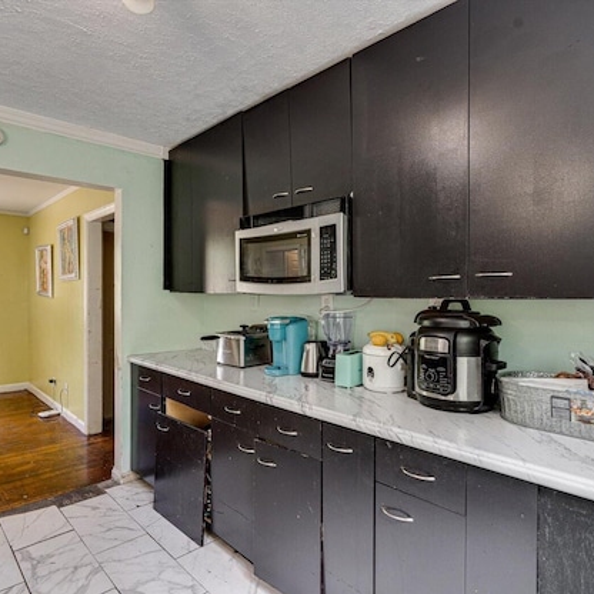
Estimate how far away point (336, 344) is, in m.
2.242
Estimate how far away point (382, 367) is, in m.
1.775
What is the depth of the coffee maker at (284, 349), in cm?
221.5
